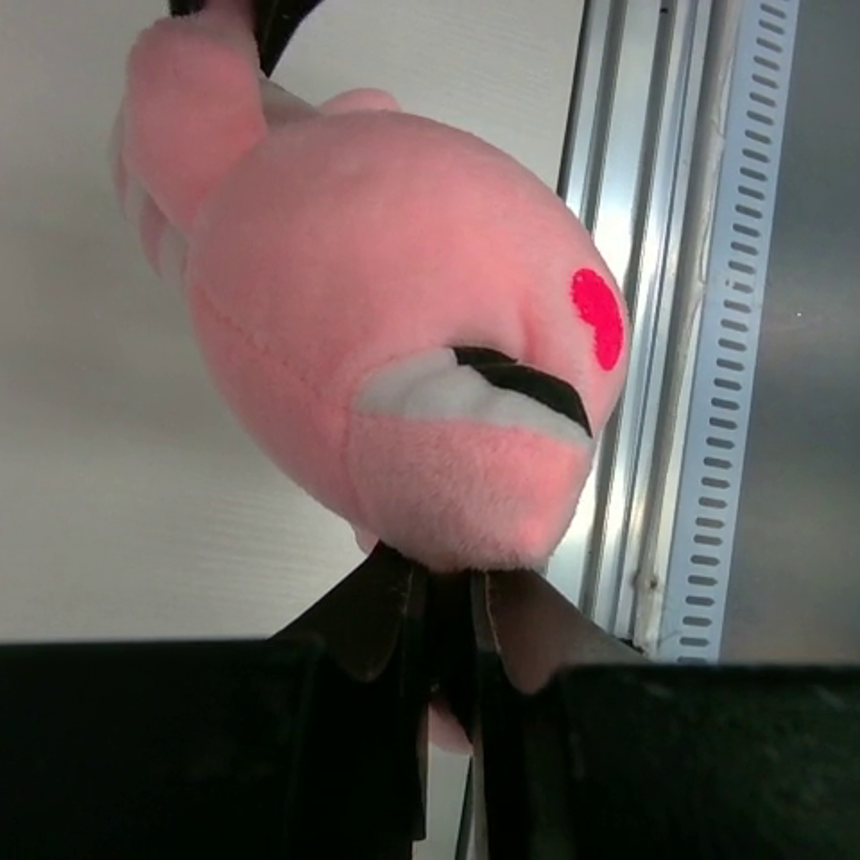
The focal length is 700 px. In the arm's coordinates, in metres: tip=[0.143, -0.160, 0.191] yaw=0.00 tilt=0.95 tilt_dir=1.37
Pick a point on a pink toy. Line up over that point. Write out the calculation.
Pink toy: pixel (411, 323)
Going straight down, the gripper lands at: (450, 521)
Gap right in the picture ≈ -0.017 m
Gap up in the picture ≈ 0.033 m
Picture right, in the arm's axes = (cos(yaw), sin(yaw)) = (cos(0.00), sin(0.00)) = (1.000, 0.000)
Picture up, in the arm's axes = (-sin(yaw), cos(yaw)) = (0.000, 1.000)
Move = gap right · picture right + gap up · picture up = -0.017 · (1.000, 0.000) + 0.033 · (0.000, 1.000) = (-0.017, 0.033) m
New position = tip + move = (0.143, -0.160) + (-0.017, 0.033) = (0.126, -0.127) m
Distance to move = √((-0.017)² + 0.033²) = 0.037 m
Lined up before moving (within 0.02 m)? 0.037 ≥ 0.02, so no
